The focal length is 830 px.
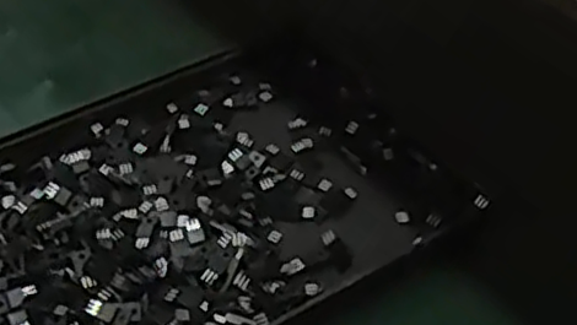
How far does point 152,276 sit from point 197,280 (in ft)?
0.080

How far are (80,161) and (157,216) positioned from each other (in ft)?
0.218

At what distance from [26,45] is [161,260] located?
8.48 inches

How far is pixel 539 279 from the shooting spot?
0.742 meters

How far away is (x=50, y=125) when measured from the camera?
1.637ft

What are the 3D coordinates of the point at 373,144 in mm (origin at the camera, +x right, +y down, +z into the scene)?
(52, -11, 508)

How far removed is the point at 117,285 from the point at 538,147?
0.455 meters

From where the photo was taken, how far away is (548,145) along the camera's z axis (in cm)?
74.2

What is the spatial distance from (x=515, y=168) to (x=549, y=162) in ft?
0.102

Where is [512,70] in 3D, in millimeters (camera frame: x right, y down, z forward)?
(197, -81, 732)

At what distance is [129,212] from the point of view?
0.476 m

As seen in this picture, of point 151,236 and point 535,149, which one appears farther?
point 535,149

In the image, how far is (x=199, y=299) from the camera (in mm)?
423

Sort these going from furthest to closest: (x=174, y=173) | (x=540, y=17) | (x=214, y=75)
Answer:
(x=540, y=17)
(x=214, y=75)
(x=174, y=173)

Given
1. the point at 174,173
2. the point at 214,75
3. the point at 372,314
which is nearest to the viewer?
the point at 372,314

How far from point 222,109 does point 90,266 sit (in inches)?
6.01

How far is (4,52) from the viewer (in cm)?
56.9

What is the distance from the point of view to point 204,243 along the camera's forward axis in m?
0.456

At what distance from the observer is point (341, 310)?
420mm

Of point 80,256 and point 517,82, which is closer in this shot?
point 80,256

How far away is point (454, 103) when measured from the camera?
0.737 m

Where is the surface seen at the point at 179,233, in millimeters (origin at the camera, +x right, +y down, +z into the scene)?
(-61, 40, 462)

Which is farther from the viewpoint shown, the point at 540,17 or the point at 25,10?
the point at 540,17
